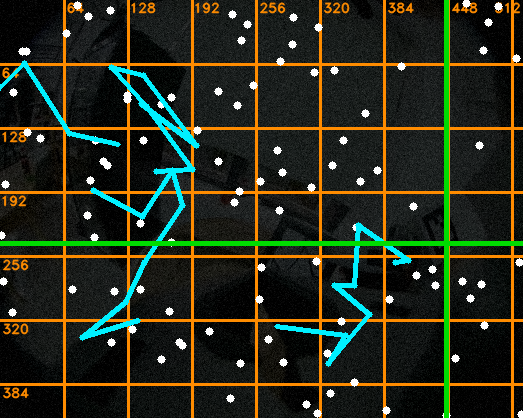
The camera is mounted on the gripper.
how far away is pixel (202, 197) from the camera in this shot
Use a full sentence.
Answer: The estimated depth of pixel (202, 197) from the camera is 713 millimetres.
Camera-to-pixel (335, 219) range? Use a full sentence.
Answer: The range from the camera to pixel (335, 219) is 983 millimetres.
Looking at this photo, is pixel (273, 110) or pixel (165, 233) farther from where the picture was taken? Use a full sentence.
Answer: Ranking pixel (273, 110) and pixel (165, 233) by depth, the farther comes out as pixel (273, 110).
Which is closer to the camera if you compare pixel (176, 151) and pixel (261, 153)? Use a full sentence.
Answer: Of pixel (176, 151) and pixel (261, 153), nearest the camera position is pixel (261, 153).
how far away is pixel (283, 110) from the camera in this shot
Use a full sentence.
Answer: The distance from the camera to pixel (283, 110) is 599 millimetres.
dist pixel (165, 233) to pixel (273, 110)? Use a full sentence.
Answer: As the crow flies, pixel (165, 233) to pixel (273, 110) is 793 millimetres.
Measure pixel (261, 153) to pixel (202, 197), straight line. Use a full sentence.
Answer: Measured in 3D, the distance from pixel (261, 153) to pixel (202, 197) is 447 millimetres.
